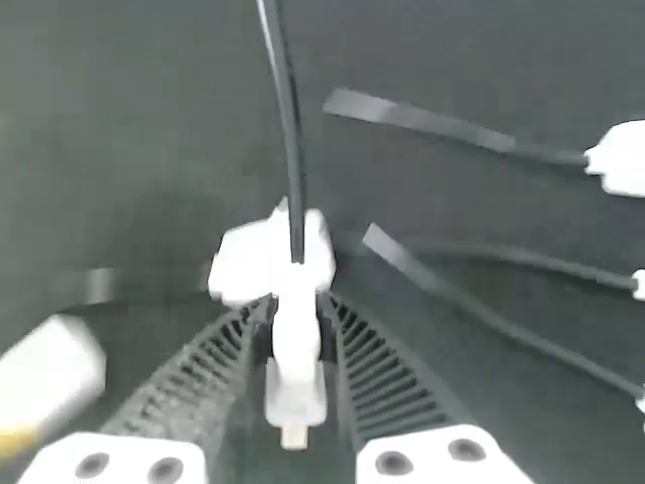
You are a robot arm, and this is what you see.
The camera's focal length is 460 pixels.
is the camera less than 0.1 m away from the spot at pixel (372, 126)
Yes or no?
no

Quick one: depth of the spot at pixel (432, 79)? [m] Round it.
Looks like 0.24 m.

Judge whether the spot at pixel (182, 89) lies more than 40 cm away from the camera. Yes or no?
no

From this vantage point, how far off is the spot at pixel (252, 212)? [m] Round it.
It's roughly 0.23 m from the lens.

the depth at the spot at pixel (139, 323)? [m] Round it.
Looks like 0.22 m.

